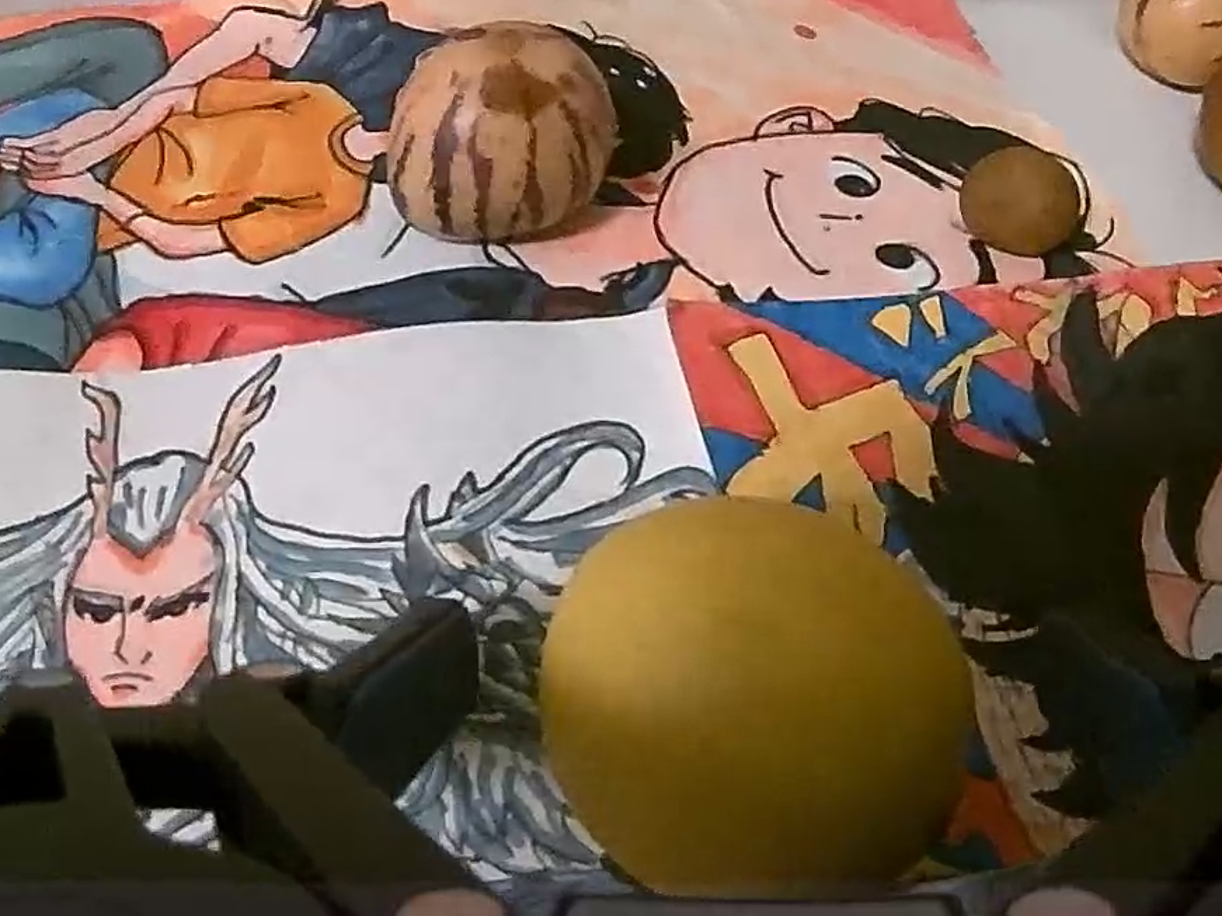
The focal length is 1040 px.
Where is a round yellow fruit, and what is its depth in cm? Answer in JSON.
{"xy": [755, 703], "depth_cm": 11.2}
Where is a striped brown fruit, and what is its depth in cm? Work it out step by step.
Position in the image: (502, 135)
Edges: (389, 133), (615, 133)
Size in pixels = 615 - 389 = 226 px
Actual size ≈ 5.0 cm
Depth = focal length × actual size / size in pixels = 1040 × 5.0 / 226 = 23.0 cm
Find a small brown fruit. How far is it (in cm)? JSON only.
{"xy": [1022, 201], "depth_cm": 24.7}
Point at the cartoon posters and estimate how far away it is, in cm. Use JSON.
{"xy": [215, 429], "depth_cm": 18.4}
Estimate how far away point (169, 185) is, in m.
0.229
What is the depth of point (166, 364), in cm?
19.4
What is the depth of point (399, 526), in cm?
17.6
